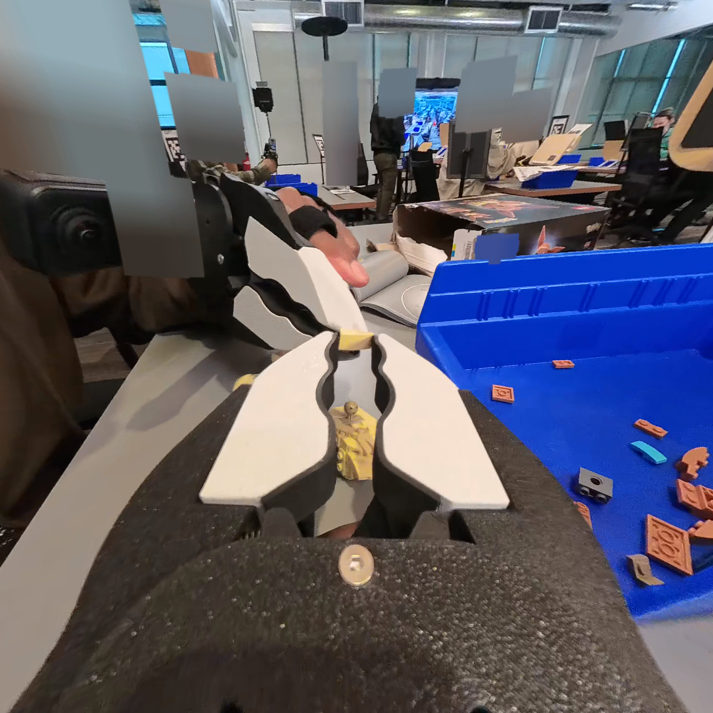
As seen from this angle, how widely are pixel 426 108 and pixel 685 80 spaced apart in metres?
4.261

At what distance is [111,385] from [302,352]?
476 mm

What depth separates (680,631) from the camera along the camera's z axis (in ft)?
0.427

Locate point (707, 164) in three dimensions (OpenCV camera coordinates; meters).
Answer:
(0.419, -0.229, 0.357)

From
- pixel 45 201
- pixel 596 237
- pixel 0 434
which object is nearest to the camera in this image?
pixel 45 201

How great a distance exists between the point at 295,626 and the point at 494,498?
45 millimetres

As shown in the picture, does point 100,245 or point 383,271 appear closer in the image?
point 100,245

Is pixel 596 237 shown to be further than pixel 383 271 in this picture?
Yes

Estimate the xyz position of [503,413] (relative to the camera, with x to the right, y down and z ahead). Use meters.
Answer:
(0.116, 0.045, 0.237)

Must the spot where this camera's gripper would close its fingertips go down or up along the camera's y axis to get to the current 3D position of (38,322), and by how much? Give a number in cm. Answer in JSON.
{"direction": "up", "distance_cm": 2.0}

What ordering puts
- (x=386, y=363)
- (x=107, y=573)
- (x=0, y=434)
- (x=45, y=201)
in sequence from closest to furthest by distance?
1. (x=107, y=573)
2. (x=386, y=363)
3. (x=45, y=201)
4. (x=0, y=434)

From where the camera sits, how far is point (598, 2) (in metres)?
4.332

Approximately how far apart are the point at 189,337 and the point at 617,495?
416 mm

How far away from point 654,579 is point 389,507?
160 millimetres

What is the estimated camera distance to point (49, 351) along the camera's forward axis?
0.844 ft

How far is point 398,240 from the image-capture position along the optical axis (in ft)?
1.923

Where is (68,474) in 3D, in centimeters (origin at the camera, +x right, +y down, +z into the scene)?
(-20.1, 8.2, 20.9)

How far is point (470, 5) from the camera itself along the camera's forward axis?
4645 mm

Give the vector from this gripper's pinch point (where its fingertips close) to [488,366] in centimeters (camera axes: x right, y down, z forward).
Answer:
(12.5, 1.8, 13.9)

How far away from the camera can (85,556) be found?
165mm

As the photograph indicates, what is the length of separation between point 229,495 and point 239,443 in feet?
0.045

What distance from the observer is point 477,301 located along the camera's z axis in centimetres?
25.1

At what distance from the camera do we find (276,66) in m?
4.950

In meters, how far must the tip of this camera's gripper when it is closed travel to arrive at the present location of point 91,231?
0.141

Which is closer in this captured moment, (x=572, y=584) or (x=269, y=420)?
(x=572, y=584)

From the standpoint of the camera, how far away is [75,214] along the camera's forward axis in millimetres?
139

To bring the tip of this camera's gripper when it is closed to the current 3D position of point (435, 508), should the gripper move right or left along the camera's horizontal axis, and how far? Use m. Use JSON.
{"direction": "right", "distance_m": 0.017}
